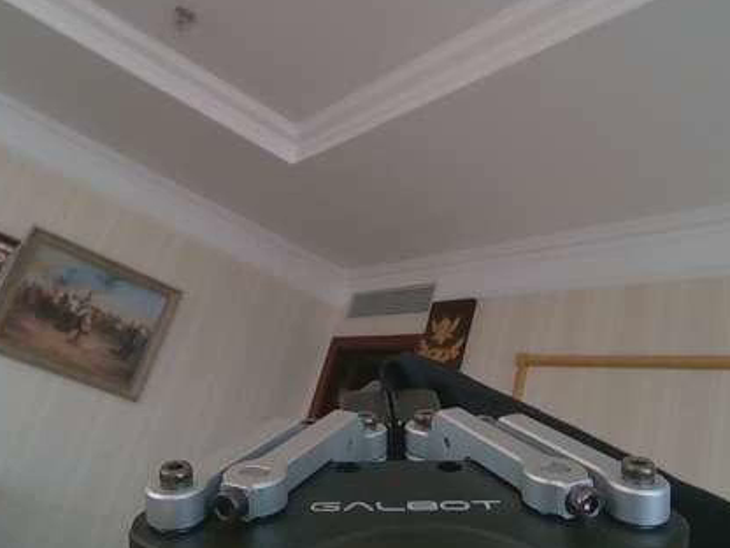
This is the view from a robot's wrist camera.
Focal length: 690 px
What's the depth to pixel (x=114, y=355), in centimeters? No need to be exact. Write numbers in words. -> three hundred thirty-eight centimetres
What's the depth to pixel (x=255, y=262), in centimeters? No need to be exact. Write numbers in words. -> three hundred eighty-seven centimetres
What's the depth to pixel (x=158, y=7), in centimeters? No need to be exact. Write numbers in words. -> two hundred thirty-four centimetres
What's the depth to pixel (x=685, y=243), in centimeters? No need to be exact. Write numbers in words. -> two hundred forty-three centimetres
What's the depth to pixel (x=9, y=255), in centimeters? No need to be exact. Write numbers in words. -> three hundred twelve centimetres
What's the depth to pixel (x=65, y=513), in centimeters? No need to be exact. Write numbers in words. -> three hundred twenty centimetres
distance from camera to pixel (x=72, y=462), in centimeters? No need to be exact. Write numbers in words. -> three hundred twenty-four centimetres
